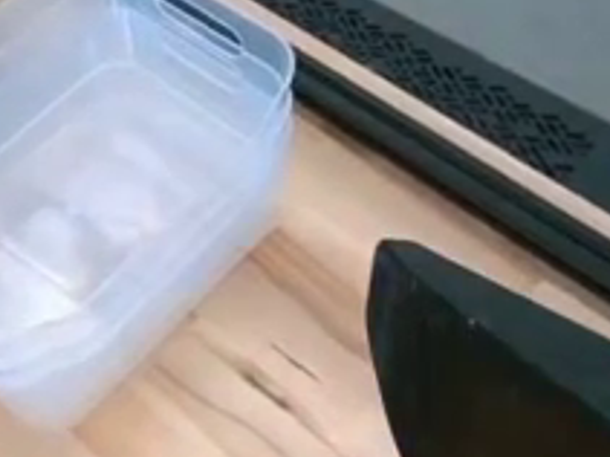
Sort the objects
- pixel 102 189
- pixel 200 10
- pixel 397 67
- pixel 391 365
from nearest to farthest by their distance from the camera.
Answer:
pixel 391 365 → pixel 200 10 → pixel 102 189 → pixel 397 67

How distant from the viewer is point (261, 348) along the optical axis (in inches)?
19.37

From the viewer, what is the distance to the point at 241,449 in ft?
1.523

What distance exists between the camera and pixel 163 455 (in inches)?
18.14

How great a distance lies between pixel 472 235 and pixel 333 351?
0.332ft

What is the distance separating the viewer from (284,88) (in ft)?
1.418

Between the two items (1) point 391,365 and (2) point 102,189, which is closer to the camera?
(1) point 391,365

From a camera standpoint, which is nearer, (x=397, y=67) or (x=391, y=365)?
(x=391, y=365)

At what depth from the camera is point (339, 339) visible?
0.497 metres

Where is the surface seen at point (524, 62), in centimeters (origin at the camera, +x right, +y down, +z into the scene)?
(37.2, -29.6, 175.8)

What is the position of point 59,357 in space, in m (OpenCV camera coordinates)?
(-0.109, 0.058, 0.413)

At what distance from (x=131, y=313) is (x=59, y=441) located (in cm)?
7.9

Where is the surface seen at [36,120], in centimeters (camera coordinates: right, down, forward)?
(-15.3, -6.1, 52.0)

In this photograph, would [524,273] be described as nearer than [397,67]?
Yes

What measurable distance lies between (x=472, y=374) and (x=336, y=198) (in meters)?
0.453

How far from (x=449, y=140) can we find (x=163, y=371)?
20.4cm

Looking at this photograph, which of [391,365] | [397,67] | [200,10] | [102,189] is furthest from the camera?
[397,67]

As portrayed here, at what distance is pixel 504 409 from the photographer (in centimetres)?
8.5

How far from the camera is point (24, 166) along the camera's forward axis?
531mm

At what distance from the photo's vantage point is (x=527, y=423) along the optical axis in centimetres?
8.2

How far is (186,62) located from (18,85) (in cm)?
9.3

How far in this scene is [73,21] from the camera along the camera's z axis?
50.3 centimetres

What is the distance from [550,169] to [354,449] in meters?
0.490
